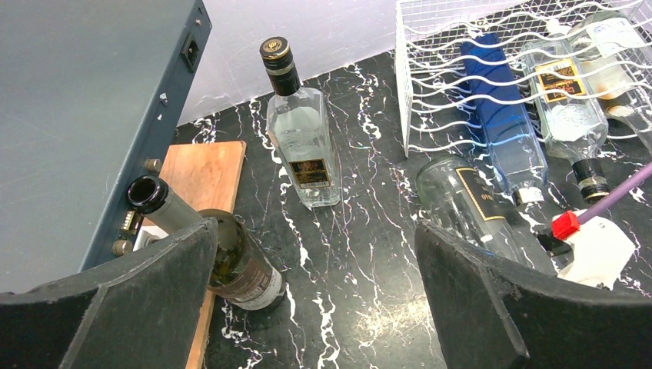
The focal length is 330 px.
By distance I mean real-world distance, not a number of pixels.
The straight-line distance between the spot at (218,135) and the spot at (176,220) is 41.9 cm.
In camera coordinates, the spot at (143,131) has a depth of 25.1 cm.
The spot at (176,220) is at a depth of 25.5 cm.
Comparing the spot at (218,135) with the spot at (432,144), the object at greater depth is the spot at (218,135).
